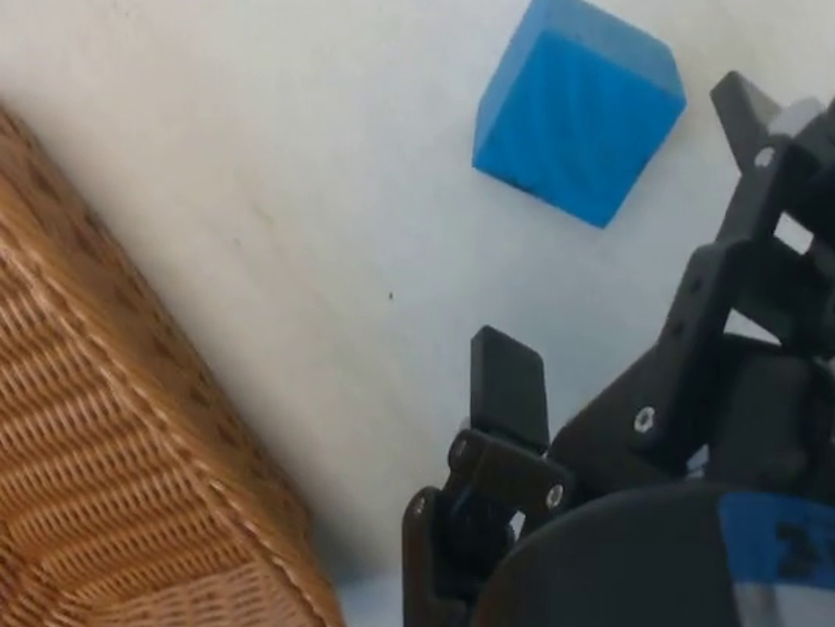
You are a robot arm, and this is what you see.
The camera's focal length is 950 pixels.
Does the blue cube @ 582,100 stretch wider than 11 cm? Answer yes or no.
No.
